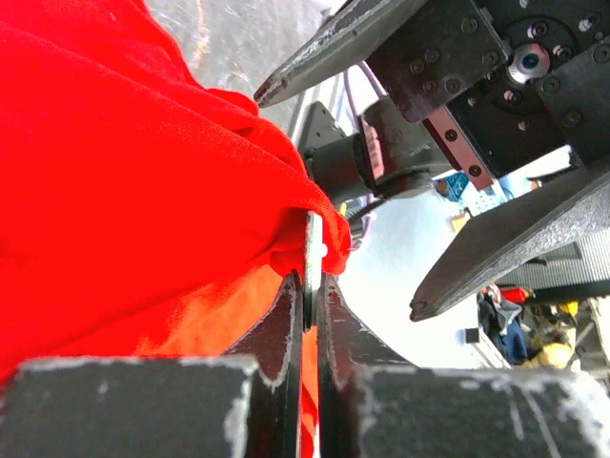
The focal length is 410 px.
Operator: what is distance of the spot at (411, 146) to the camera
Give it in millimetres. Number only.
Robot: 332
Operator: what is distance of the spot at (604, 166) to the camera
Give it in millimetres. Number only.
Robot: 140
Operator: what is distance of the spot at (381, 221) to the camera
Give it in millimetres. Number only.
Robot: 558
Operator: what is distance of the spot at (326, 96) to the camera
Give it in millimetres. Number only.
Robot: 517
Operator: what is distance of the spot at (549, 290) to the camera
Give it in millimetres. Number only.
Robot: 3843
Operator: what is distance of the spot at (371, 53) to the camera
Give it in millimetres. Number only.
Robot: 183
